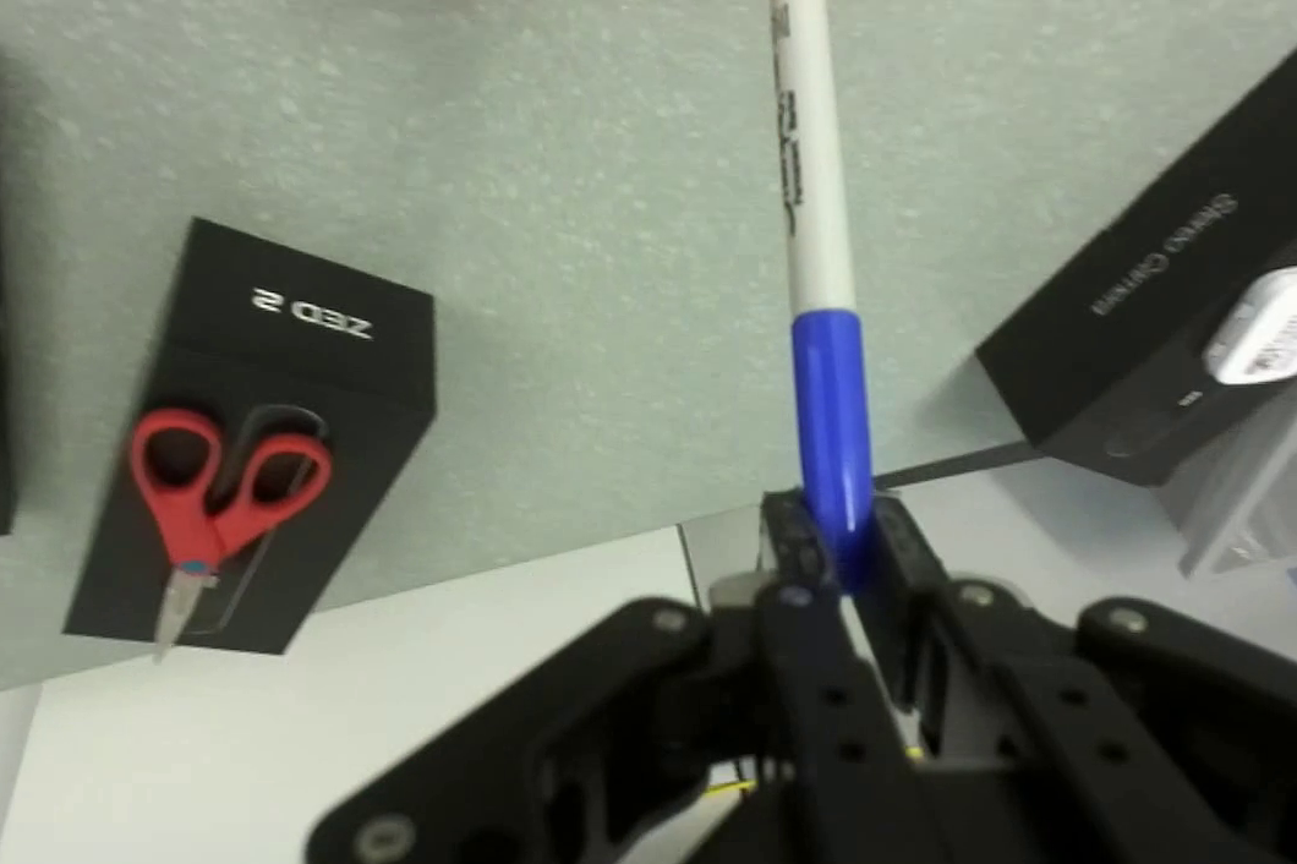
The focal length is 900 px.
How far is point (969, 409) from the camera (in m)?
0.55
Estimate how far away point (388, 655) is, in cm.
82.5
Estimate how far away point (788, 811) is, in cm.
8.7
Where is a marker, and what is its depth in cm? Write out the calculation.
Position in the image: (826, 326)
Endpoints: (790, 296), (853, 292)
Span in pixels = √((853 - 790)² + (296 - 292)²) = 63 px
True span ≈ 1.1 cm
Depth = focal length × true span / span in pixels = 900 × 1.1 / 63 = 15.7 cm
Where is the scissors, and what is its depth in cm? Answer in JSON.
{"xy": [206, 536], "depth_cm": 37.0}
